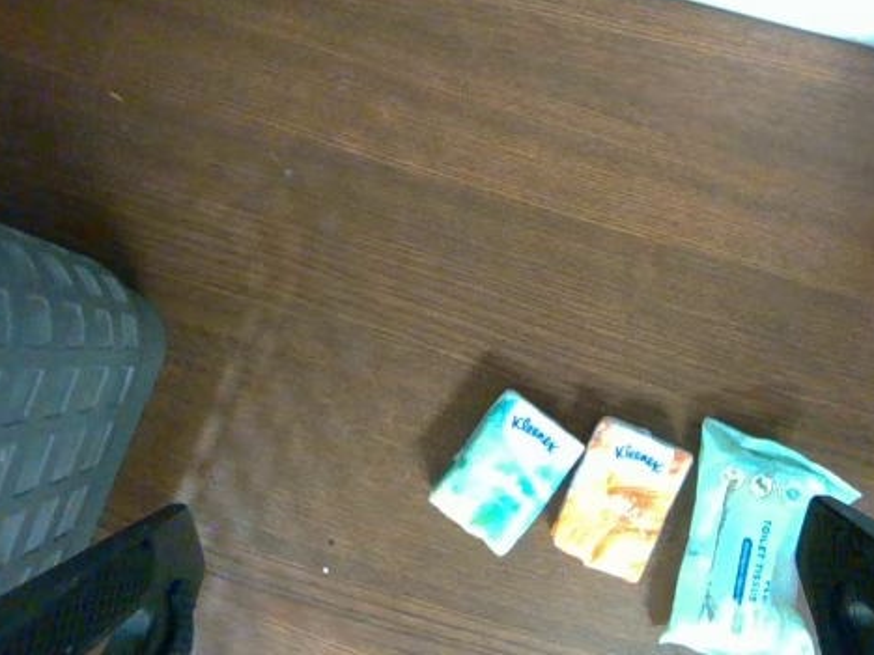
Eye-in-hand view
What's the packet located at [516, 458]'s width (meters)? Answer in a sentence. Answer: To fit around the packet located at [516, 458], the fingers should spread 0.052 m.
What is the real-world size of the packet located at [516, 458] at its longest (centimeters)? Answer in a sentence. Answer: The physical length of the packet located at [516, 458] comes to roughly 7.6 cm.
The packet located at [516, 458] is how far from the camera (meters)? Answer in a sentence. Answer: The z-distance from the camera to the packet located at [516, 458] is 0.327 m.
